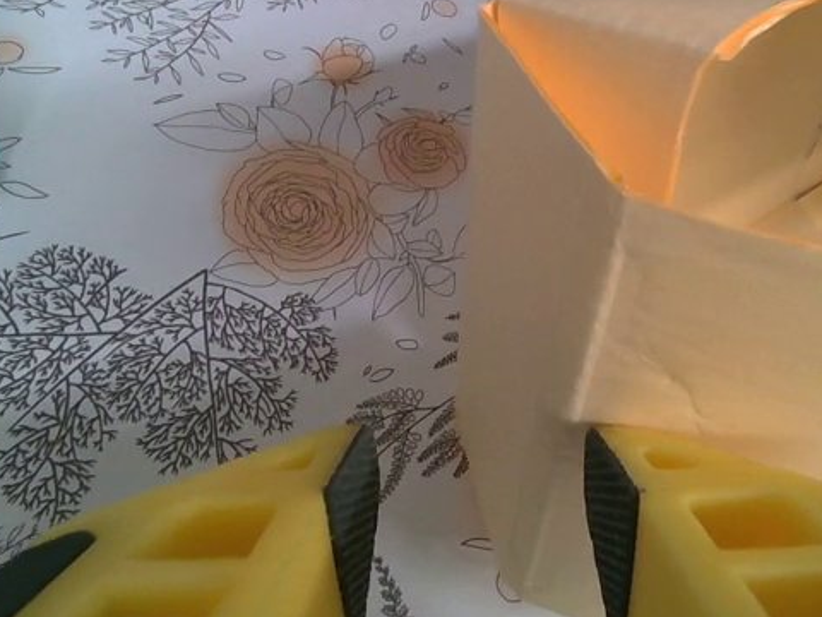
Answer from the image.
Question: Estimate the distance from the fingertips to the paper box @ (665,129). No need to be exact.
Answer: 0.05 m

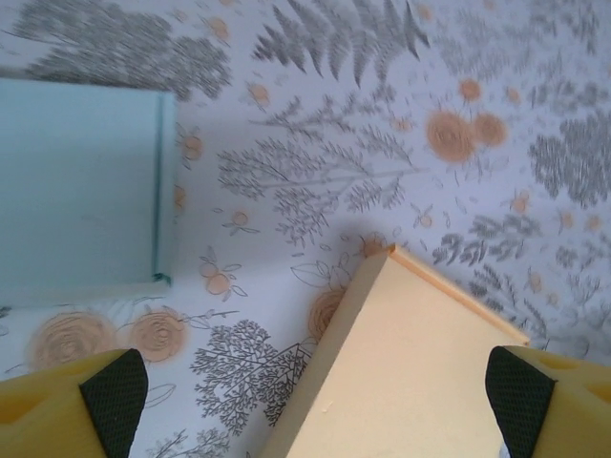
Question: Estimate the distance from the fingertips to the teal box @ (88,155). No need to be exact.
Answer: 0.15 m

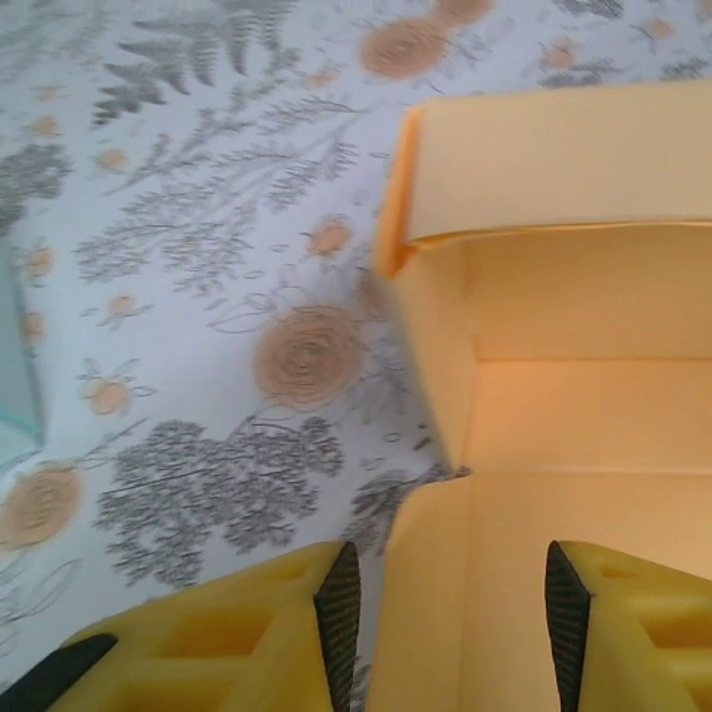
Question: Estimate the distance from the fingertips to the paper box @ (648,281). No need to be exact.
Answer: 0.09 m

